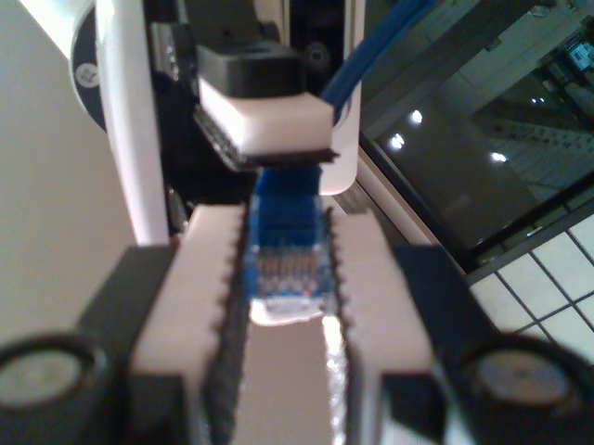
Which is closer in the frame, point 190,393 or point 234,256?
point 190,393

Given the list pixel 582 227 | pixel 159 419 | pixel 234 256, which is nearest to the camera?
pixel 159 419

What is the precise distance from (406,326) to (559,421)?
0.026m

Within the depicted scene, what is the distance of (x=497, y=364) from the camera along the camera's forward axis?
7.5 centimetres

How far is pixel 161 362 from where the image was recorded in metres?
0.079

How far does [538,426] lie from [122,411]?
0.052m

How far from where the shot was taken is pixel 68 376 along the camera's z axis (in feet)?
0.250

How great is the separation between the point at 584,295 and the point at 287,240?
2402mm

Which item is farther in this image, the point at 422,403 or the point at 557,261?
the point at 557,261

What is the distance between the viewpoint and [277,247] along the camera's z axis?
0.379ft

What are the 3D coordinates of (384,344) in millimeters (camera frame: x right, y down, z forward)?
(13, 17, 83)

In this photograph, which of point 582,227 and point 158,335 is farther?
point 582,227

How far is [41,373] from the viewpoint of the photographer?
7.3 cm

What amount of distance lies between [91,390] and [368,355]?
0.037 m

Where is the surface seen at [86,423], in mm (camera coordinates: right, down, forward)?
(-26, 24, 70)

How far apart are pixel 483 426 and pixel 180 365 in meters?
0.040

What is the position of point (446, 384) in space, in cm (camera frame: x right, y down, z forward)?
(2.0, 2.1, 7.4)

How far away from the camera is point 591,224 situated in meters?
2.176

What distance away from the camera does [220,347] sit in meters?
0.080

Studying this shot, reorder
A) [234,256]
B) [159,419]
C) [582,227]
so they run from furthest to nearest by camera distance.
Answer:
[582,227]
[234,256]
[159,419]

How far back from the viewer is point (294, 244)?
0.116 meters

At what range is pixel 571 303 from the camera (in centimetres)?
223.7

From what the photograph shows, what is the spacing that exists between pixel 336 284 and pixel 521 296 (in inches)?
94.36
